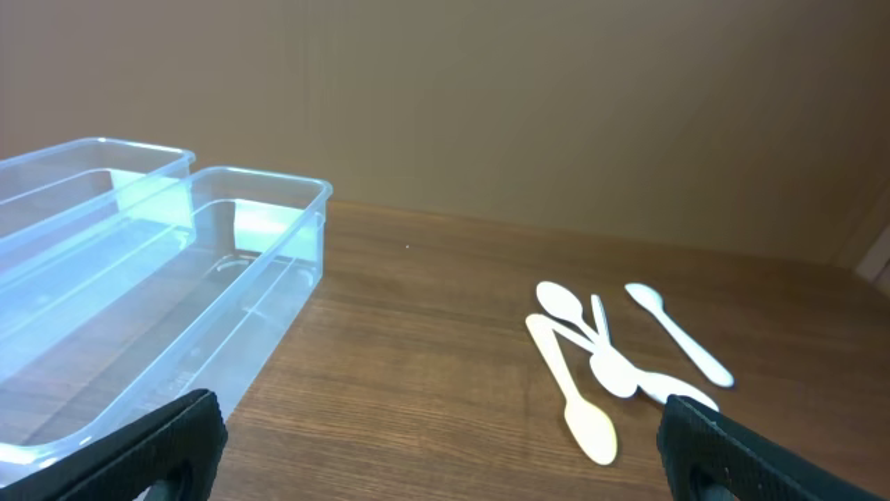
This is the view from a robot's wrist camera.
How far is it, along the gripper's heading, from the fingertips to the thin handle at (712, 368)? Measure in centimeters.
Roughly 24.8 cm.
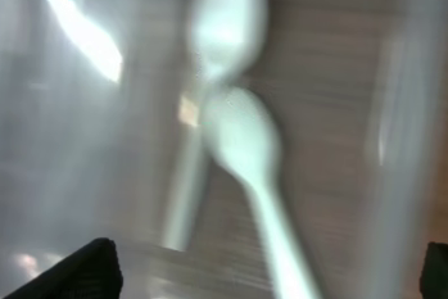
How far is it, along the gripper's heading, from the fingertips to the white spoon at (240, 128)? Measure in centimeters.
Roughly 13.4 cm.
